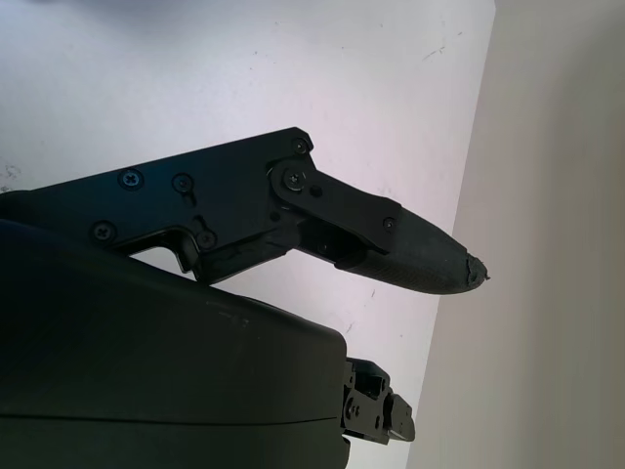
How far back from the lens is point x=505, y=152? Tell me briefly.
Roughly 59.3 cm from the viewpoint.
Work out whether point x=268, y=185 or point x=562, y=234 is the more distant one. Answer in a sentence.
Point x=562, y=234 is deeper.
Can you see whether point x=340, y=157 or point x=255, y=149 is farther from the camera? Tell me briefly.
Probably point x=340, y=157.
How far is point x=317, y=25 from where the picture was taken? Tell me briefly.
31.0 cm from the camera.
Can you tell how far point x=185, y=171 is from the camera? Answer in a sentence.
The depth is 7.3 cm.
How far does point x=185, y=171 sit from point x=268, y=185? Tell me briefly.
1.7 cm or so.
